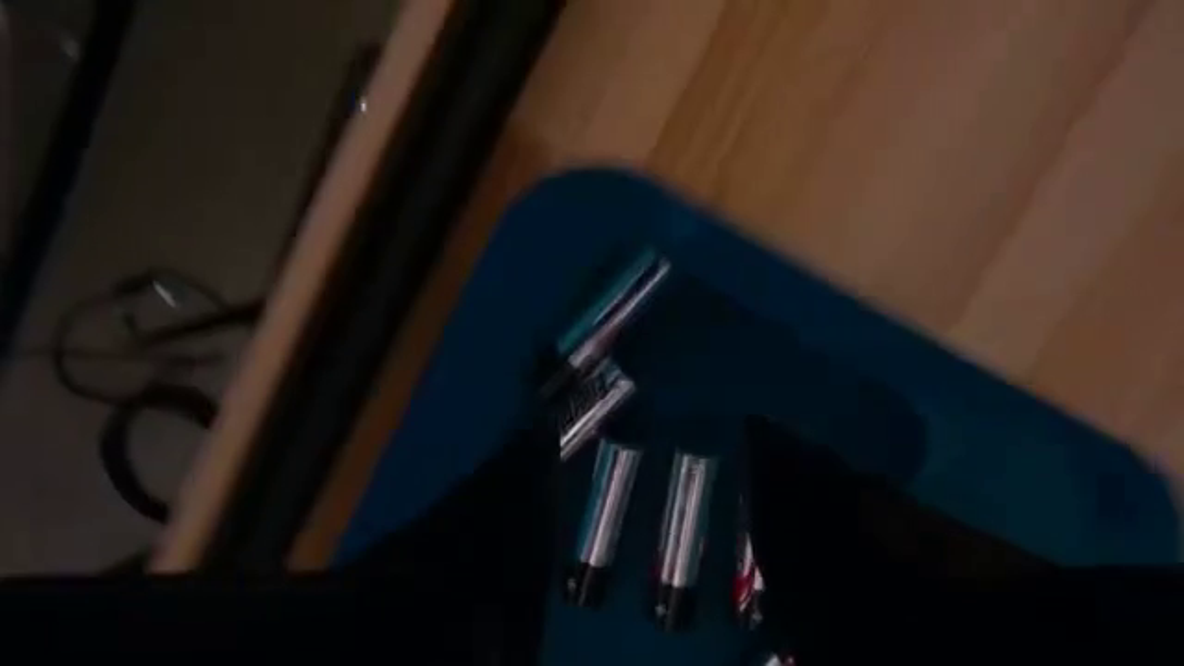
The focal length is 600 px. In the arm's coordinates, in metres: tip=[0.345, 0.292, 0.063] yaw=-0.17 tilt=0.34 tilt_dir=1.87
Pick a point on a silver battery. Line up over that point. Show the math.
Silver battery: pixel (605, 389)
Where the gripper would land: (666, 397)
Error right in the image ≈ -0.016 m
Error up in the image ≈ 0.002 m
Image right, in the arm's axes = (cos(yaw), sin(yaw)) = (cos(-0.17), sin(-0.17)) = (0.986, -0.169)
Image up, in the arm's axes = (-sin(yaw), cos(yaw)) = (0.169, 0.986)
Move = error right · image right + error up · image up = -0.016 · (0.986, -0.169) + 0.002 · (0.169, 0.986) = (-0.015, 0.005) m
New position = tip + move = (0.345, 0.292) + (-0.015, 0.005) = (0.330, 0.297) m
Length of the move = √((-0.015)² + 0.005²) = 0.016 m
Lined up before moving (within 0.02 m)? 0.016 < 0.02, so yes
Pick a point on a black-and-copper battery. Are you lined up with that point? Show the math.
Black-and-copper battery: pixel (618, 459)
Where the gripper would land: (666, 397)
Error right in the image ≈ -0.012 m
Error up in the image ≈ -0.016 m
Image right, in the arm's axes = (cos(yaw), sin(yaw)) = (cos(-0.17), sin(-0.17)) = (0.986, -0.169)
Image up, in the arm's axes = (-sin(yaw), cos(yaw)) = (0.169, 0.986)
Move = error right · image right + error up · image up = -0.012 · (0.986, -0.169) + (-0.016) · (0.169, 0.986) = (-0.015, -0.014) m
New position = tip + move = (0.345, 0.292) + (-0.015, -0.014) = (0.330, 0.278) m
Length of the move = √((-0.015)² + (-0.014)²) = 0.021 m
Lined up (within 0.02 m)? 0.021 ≥ 0.02, so no
